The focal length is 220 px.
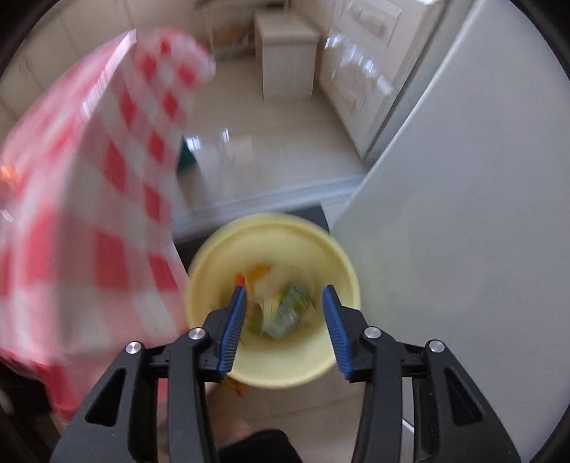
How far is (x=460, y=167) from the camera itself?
0.405ft

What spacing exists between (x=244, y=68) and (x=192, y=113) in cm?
31.9

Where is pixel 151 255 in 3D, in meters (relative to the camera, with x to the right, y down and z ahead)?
(-0.166, 0.021, 0.237)

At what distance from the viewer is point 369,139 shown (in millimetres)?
455

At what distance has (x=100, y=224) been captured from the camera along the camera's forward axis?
14.0 cm

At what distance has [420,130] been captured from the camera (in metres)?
0.152

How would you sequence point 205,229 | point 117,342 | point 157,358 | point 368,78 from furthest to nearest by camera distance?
point 205,229 > point 368,78 > point 117,342 > point 157,358

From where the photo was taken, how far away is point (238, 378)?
20.7 cm

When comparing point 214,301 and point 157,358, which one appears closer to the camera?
point 157,358

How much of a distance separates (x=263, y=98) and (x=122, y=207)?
62.6 centimetres

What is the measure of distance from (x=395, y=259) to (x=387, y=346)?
0.216m

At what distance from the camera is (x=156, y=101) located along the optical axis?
0.916 ft

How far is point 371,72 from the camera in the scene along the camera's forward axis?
331 mm

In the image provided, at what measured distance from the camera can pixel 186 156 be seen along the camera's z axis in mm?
527

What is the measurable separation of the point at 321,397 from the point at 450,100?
0.586m

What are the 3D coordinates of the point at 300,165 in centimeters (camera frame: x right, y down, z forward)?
(4.1, -19.6, 56.9)

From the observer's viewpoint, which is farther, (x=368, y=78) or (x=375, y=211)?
(x=368, y=78)

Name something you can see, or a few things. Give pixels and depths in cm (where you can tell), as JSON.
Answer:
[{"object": "yellow-red snack wrapper", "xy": [281, 302]}, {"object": "grey-white appliance panel", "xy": [463, 214], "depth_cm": 13.3}]
